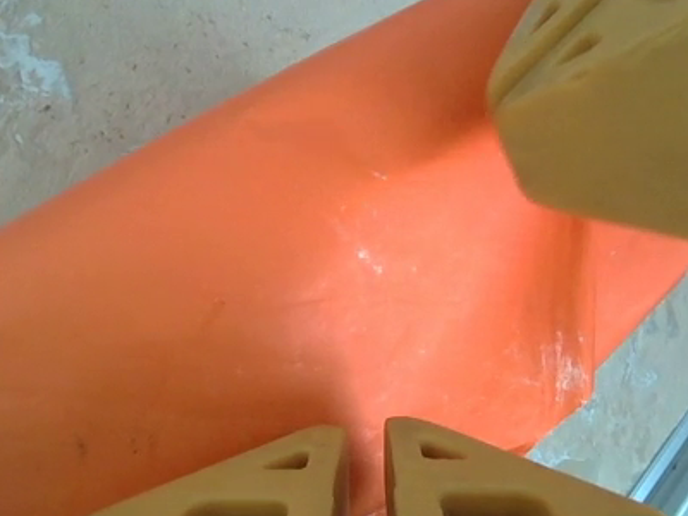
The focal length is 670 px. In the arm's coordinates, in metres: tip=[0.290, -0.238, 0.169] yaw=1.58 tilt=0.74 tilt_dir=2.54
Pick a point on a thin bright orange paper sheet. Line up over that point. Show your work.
Thin bright orange paper sheet: at (207, 312)
Where the gripper would land: (360, 448)
Offset right in the picture: about -0.023 m
Offset up in the picture: about 0.019 m
Picture right, in the arm's axes = (cos(yaw), sin(yaw)) = (cos(1.58), sin(1.58)) = (-0.009, 1.000)
Picture up, in the arm's axes = (-sin(yaw), cos(yaw)) = (-1.000, -0.009)
Move = offset right * picture right + offset up * picture up = -0.023 * (-0.009, 1.000) + 0.019 * (-1.000, -0.009) = (-0.019, -0.023) m
Goal = tip + move = (0.290, -0.238) + (-0.019, -0.023) = (0.271, -0.261) m
Length of the move = sqrt((-0.019)^2 + (-0.023)^2) = 0.030 m
Lined up to begin with (within 0.02 m)? 0.030 >= 0.02, so no
